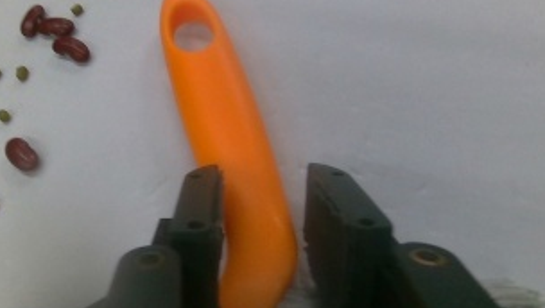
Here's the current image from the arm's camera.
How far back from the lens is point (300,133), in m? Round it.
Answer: About 0.13 meters.
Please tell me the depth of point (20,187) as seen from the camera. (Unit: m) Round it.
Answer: About 0.13 meters.
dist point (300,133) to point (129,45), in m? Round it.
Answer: About 0.08 meters.
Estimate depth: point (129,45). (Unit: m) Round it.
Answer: About 0.15 meters.
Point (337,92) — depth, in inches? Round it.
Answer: About 6 inches.
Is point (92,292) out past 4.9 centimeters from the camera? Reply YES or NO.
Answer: YES.
